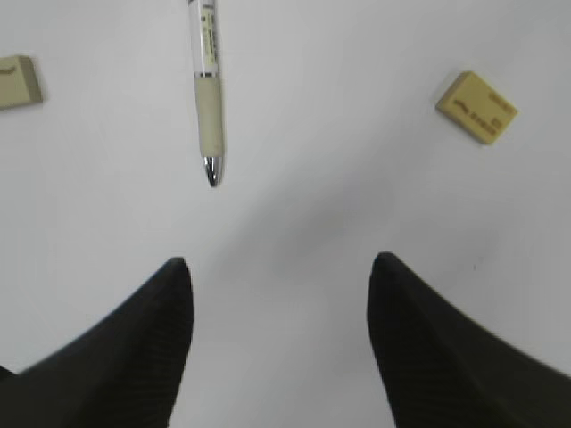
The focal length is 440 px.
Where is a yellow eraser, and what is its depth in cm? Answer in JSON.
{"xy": [470, 102], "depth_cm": 20.9}
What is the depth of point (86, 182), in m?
0.221
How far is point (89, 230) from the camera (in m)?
0.228
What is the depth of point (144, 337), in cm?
8.2
